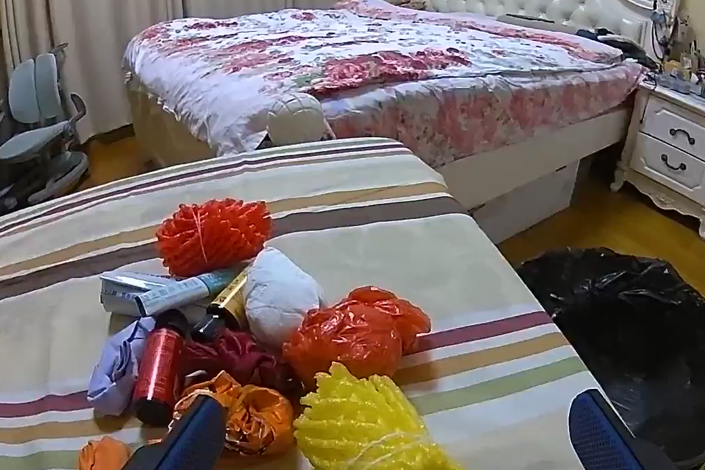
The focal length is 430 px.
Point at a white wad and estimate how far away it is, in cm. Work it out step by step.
Pixel: (279, 294)
Endpoints: (247, 322), (301, 269)
Apparent size = sqrt((301 - 247)^2 + (322 - 269)^2) = 76 px
Real size: about 4.1 cm
Distance from the camera = focal length * real size / apparent size = 430 * 4.1 / 76 = 23.2 cm
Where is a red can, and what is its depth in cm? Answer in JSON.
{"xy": [159, 378], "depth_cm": 18.7}
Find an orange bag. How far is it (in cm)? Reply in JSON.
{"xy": [355, 329], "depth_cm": 18.9}
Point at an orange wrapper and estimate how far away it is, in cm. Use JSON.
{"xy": [251, 419], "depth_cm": 16.2}
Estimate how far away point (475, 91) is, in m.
0.882
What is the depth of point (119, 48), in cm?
194.3
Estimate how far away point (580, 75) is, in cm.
118.5
